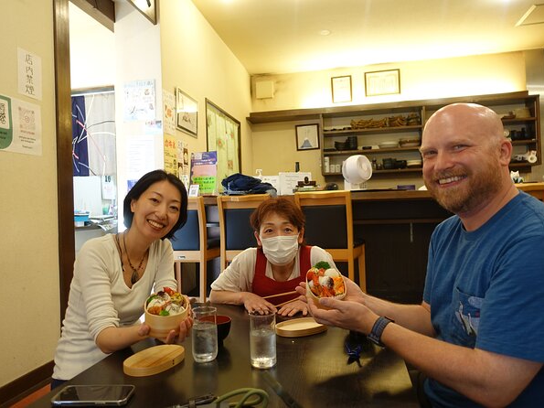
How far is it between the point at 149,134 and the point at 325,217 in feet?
6.42

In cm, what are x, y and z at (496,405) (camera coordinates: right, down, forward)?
(45, 41, 83)

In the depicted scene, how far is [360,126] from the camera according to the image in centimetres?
645

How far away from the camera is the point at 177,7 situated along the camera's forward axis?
4.20m

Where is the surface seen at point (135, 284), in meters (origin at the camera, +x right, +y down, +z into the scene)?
(-0.49, 0.29, 1.44)

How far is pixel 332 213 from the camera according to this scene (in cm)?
285

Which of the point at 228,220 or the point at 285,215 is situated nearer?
the point at 285,215

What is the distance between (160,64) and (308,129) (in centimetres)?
352

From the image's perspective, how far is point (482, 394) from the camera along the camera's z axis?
84 centimetres

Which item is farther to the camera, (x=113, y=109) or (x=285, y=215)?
(x=113, y=109)

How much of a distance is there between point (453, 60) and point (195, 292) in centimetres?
538

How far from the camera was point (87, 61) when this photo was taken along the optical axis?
182 inches

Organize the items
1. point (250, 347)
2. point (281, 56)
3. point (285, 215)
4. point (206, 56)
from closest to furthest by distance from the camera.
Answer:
point (250, 347) < point (285, 215) < point (206, 56) < point (281, 56)

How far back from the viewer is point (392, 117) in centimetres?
644

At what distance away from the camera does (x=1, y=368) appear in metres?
2.03

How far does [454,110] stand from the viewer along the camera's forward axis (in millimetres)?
1102

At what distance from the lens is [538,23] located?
5347mm

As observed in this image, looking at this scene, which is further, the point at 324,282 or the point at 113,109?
the point at 113,109

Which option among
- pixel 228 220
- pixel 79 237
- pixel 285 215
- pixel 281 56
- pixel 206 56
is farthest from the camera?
pixel 281 56

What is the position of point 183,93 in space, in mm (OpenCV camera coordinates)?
(-938, -1164, 4249)

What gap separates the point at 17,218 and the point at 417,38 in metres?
5.49

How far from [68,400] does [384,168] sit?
5.99 metres

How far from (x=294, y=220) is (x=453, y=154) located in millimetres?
770
